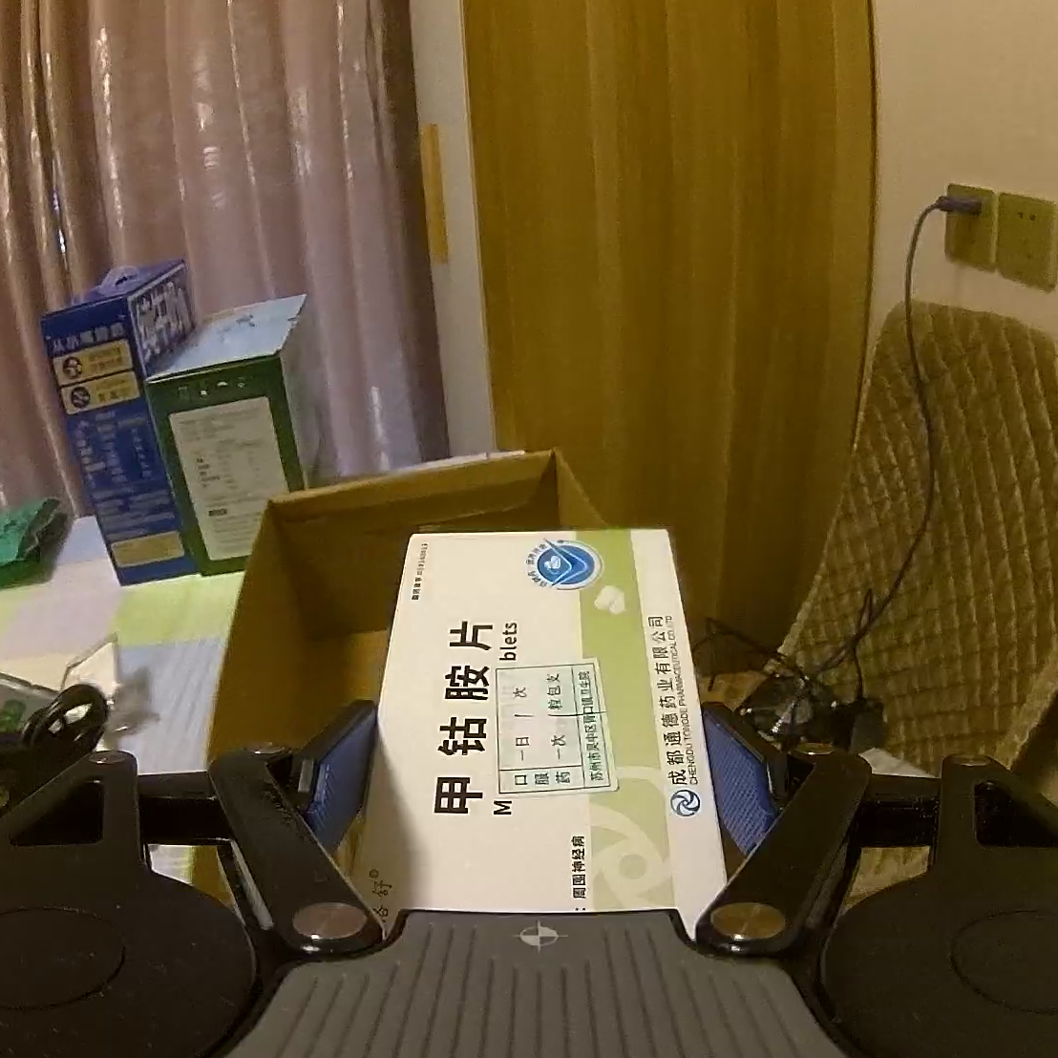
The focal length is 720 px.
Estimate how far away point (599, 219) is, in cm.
71.6
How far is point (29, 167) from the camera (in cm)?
110.6
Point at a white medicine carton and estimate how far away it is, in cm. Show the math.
Pixel: (550, 706)
Opposite edges: (378, 722), (703, 732)
Size in the image = √((703 − 378)² + (732 − 722)²) = 325 px
Physical size ≈ 6.2 cm
Distance from the camera = focal length × physical size / size in the image = 720 × 6.2 / 325 = 13.7 cm
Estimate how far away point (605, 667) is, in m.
0.143
